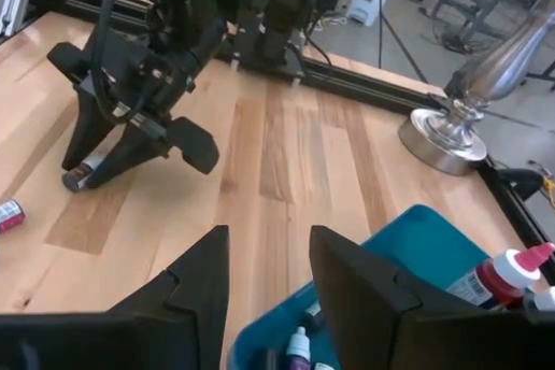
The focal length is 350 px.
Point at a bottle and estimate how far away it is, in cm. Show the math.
Position in the image: (489, 287)
Endpoints: (494, 257), (517, 299)
Size in the image = sqrt((517 - 494)**2 + (299 - 257)**2) = 48 px
Actual size ~ 3.5 cm
Depth = focal length * actual size / size in the image = 350 * 3.5 / 48 = 25.5 cm
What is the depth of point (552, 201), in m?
2.24
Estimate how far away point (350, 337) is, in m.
0.08
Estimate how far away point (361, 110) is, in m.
0.60
